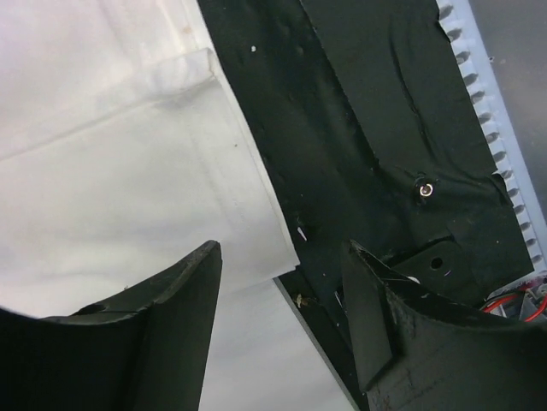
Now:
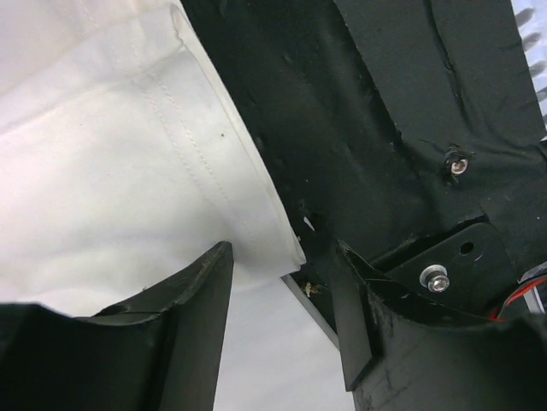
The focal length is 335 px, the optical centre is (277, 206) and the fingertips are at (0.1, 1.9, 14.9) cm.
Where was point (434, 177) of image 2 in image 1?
[406, 198]
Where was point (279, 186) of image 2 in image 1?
[280, 197]
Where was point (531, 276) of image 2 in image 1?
[495, 295]
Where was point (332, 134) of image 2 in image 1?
[323, 157]
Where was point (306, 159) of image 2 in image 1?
[302, 177]
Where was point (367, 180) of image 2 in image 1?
[351, 198]
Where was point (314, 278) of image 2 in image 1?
[305, 291]
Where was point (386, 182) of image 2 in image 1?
[367, 202]
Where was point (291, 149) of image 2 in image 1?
[291, 168]
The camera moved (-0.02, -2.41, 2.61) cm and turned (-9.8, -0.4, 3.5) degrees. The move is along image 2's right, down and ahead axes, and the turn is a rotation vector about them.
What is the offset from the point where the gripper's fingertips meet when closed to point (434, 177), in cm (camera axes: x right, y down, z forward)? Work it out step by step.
Same point in image 1: (406, 198)
Lens distortion: small
Without the rotation = (406, 198) rotated by (9.8, 0.4, -3.5) degrees = (409, 132)
Disparity in y = 132 - 177 = -45 px
Pixels from centre = 132 - 206 = -74 px
Depth = (focal length × move down - pixels from centre × move ahead) / disparity = (335 × (-2.41) - (-74) × 2.61) / (-45) = (-807.35 - (-193.14)) / (-45) = -614.21 / (-45) = 13.6 cm
Right of the camera = (x - centre x) × depth / focal length = (434 - 277) × 13.6 / 335 = 6.4 cm
Down from the camera = (y - centre y) × depth / focal length = (177 - 206) × 13.6 / 335 = -1.2 cm
Offset = (right, down, depth) - fingertips = (6.4, -1.2, 13.6) - (0.1, 1.9, 14.9) = (6.3, -3.1, -1.3) cm
If I closed now, would that point be between the fingertips? no
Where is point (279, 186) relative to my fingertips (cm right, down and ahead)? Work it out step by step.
Same point in image 1: (280, 197)
Lens distortion: small
Without the rotation = (280, 197) rotated by (9.8, 0.4, -3.5) degrees = (280, 139)
Disparity in y = 139 - 186 = -47 px
Pixels from centre = 139 - 206 = -67 px
Depth = (focal length × move down - pixels from centre × move ahead) / disparity = (335 × (-2.41) - (-67) × 2.61) / (-47) = (-807.35 - (-174.87)) / (-47) = -632.48 / (-47) = 13.5 cm
Right of the camera = (x - centre x) × depth / focal length = (279 - 277) × 13.5 / 335 = 0.1 cm
Down from the camera = (y - centre y) × depth / focal length = (186 - 206) × 13.5 / 335 = -0.8 cm
Offset = (right, down, depth) - fingertips = (0.1, -0.8, 13.5) - (0.1, 1.9, 14.9) = (0.0, -2.7, -1.4) cm
If I closed now, would that point be between the fingertips? no
